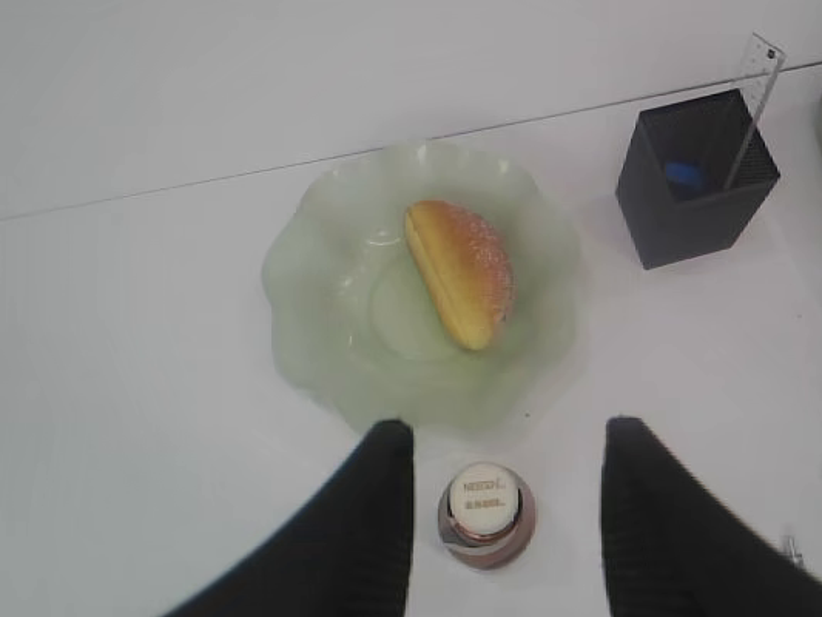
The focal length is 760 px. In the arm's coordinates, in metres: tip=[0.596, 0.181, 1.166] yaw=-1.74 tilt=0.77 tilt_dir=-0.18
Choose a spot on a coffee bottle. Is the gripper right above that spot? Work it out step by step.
Coffee bottle: at (486, 508)
Where the gripper would land: (495, 562)
Error right in the image: about -0.005 m
Error up in the image: about 0.019 m
Image right, in the arm's axes = (cos(yaw), sin(yaw)) = (cos(-1.74), sin(-1.74)) = (-0.168, -0.986)
Image up, in the arm's axes = (-sin(yaw), cos(yaw)) = (0.986, -0.168)
Move = error right * image right + error up * image up = -0.005 * (-0.168, -0.986) + 0.019 * (0.986, -0.168) = (0.020, 0.002) m
Target = tip + move = (0.596, 0.181) + (0.020, 0.002) = (0.616, 0.183) m
Distance to move = sqrt(0.020^2 + 0.002^2) = 0.02010 m
Lined up (within 0.02 m)? 0.02010 >= 0.02, so no
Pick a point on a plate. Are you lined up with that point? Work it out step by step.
Plate: at (310, 301)
Where the gripper would land: (495, 562)
Error right in the image: about -0.130 m
Error up in the image: about 0.171 m
Image right, in the arm's axes = (cos(yaw), sin(yaw)) = (cos(-1.74), sin(-1.74)) = (-0.168, -0.986)
Image up, in the arm's axes = (-sin(yaw), cos(yaw)) = (0.986, -0.168)
Move = error right * image right + error up * image up = -0.130 * (-0.168, -0.986) + 0.171 * (0.986, -0.168) = (0.190, 0.099) m
Target = tip + move = (0.596, 0.181) + (0.190, 0.099) = (0.786, 0.280) m
Distance to move = sqrt(0.190^2 + 0.099^2) = 0.214 m
Lined up (within 0.02 m)? 0.214 >= 0.02, so no
